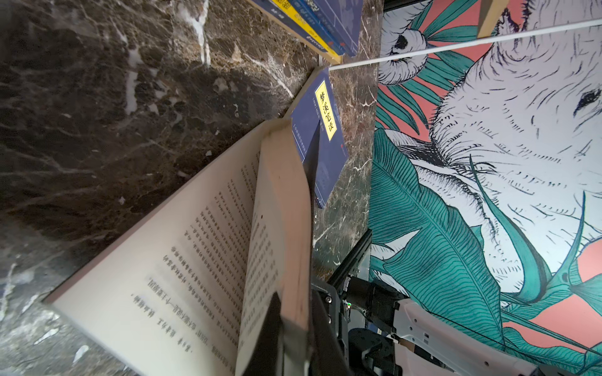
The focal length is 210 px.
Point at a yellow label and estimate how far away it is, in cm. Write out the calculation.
Pixel: (323, 98)
Edges: (319, 85), (332, 136)
Size in the image = sqrt((332 - 319)**2 + (136 - 85)**2) = 53 px
Real size ~ 8.5 cm
Distance = focal length * real size / size in the image = 210 * 8.5 / 53 = 33.7 cm
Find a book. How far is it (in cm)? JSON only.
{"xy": [289, 22], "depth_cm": 19.5}
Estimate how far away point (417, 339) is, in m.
0.399
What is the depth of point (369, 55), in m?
0.570
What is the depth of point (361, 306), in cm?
52.4
